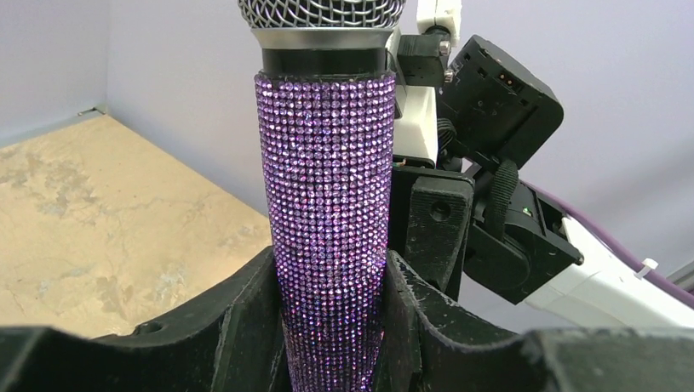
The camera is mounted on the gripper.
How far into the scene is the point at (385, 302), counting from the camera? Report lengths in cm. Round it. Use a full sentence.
From the viewpoint of this photo, the point at (385, 302) is 10 cm away.
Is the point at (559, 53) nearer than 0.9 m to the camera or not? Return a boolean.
True
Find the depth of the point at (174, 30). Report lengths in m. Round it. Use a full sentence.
Looking through the camera, the point at (174, 30) is about 0.64 m away.
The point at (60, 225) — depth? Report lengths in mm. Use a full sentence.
The distance from the camera to the point at (60, 225) is 545 mm.
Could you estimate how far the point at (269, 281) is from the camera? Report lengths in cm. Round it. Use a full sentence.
From the lens, the point at (269, 281) is about 11 cm away.
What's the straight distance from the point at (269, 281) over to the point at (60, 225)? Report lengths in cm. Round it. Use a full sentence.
From the point at (269, 281) to the point at (60, 225) it is 59 cm.
